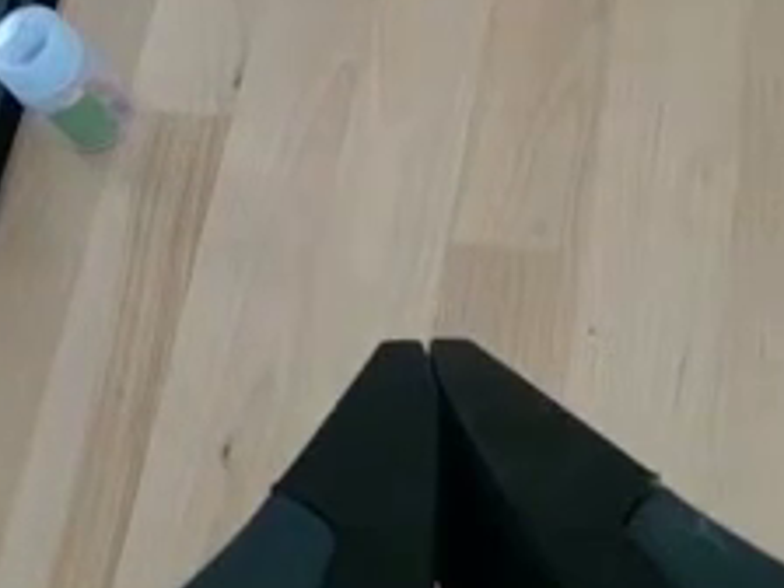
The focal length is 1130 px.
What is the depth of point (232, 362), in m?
0.41
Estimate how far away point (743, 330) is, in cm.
36.6
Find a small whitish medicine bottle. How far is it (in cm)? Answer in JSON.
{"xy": [43, 64], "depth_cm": 41.7}
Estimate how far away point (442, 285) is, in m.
0.40
